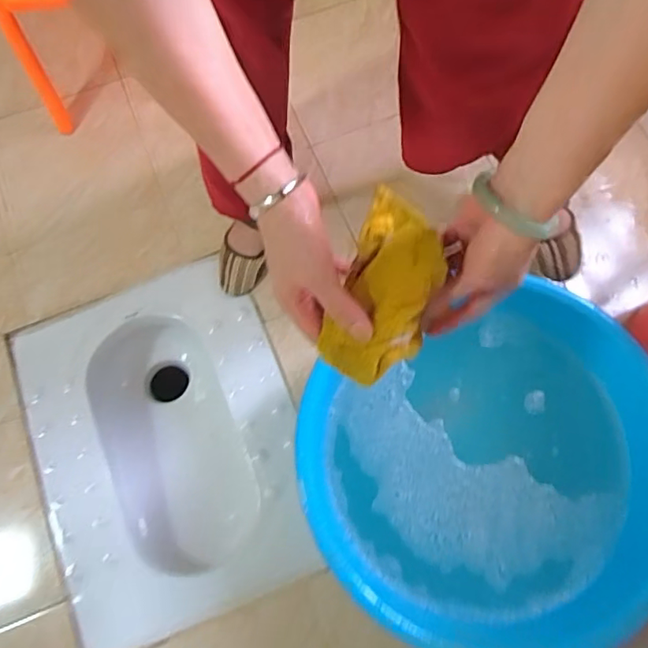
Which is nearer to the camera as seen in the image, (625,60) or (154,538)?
(625,60)

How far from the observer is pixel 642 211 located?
40.21 inches

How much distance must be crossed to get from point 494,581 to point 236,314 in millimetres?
568

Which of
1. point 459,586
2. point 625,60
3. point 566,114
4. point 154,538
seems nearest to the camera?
point 625,60

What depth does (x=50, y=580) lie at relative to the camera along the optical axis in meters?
0.838

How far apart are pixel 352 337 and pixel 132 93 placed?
91.0cm

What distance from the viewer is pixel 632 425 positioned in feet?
2.560

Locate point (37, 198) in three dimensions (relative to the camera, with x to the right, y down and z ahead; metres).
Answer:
(-0.552, -0.242, 1.013)

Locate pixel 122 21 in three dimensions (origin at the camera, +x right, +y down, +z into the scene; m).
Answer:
(-0.121, -0.182, 0.317)

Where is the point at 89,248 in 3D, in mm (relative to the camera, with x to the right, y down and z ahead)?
(-435, -139, 982)

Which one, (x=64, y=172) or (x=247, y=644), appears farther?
(x=64, y=172)

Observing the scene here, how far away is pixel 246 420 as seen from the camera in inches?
35.28

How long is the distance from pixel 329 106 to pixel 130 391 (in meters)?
0.676

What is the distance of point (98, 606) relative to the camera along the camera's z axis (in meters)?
0.791

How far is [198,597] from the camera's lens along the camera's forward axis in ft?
2.724

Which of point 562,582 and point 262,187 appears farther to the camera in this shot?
point 562,582

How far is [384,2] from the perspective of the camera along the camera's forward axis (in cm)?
113.8

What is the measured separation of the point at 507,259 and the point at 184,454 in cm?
74.6

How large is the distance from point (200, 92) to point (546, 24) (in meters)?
0.411

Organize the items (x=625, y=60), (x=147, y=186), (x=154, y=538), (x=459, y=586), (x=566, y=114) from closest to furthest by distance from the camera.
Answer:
1. (x=625, y=60)
2. (x=566, y=114)
3. (x=459, y=586)
4. (x=154, y=538)
5. (x=147, y=186)

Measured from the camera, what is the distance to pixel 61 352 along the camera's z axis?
92.8 centimetres

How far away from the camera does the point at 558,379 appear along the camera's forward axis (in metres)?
0.837

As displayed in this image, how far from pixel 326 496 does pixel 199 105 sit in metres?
0.575
